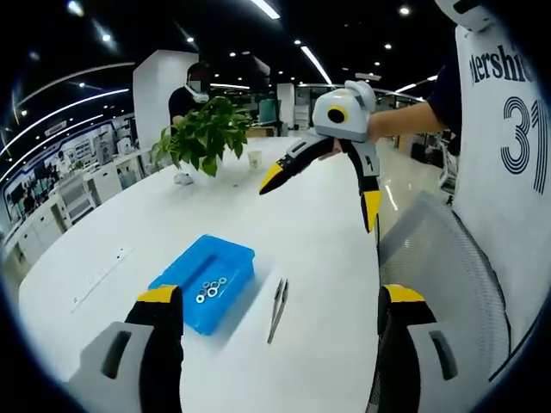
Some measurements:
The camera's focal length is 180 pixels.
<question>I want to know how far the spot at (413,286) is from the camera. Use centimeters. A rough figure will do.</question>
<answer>approximately 22 centimeters</answer>
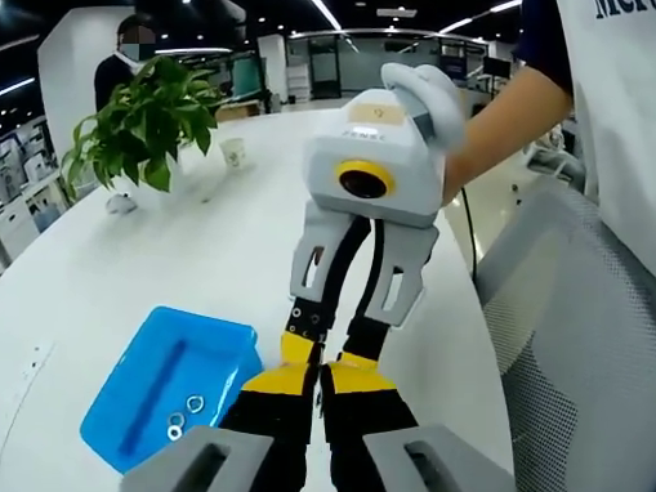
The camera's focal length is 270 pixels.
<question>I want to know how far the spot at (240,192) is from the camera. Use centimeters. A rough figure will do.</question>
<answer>approximately 58 centimeters</answer>
